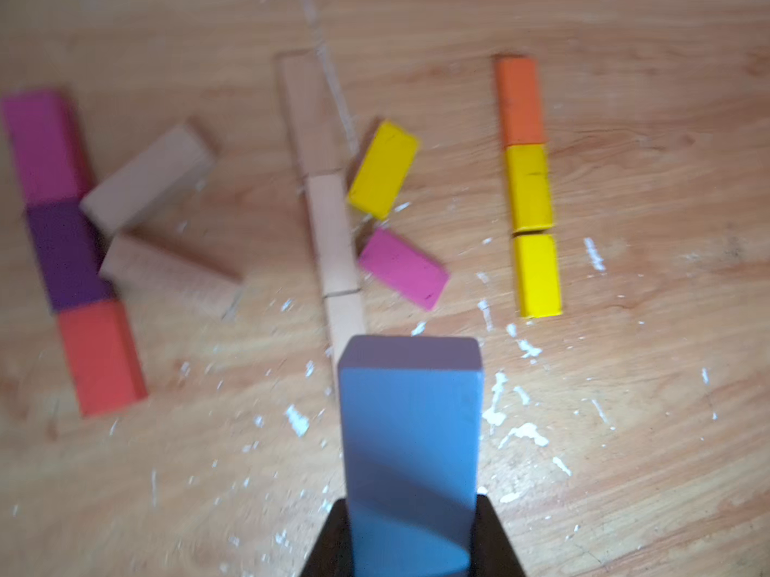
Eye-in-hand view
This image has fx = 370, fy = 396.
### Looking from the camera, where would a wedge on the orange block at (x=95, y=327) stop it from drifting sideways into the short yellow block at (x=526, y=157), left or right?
Right

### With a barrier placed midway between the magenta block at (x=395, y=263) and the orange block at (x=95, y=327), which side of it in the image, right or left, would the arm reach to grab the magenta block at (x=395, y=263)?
Right

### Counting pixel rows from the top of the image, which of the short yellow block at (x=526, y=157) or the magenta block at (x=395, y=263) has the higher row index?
The magenta block

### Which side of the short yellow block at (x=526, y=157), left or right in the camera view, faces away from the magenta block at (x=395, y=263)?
Right

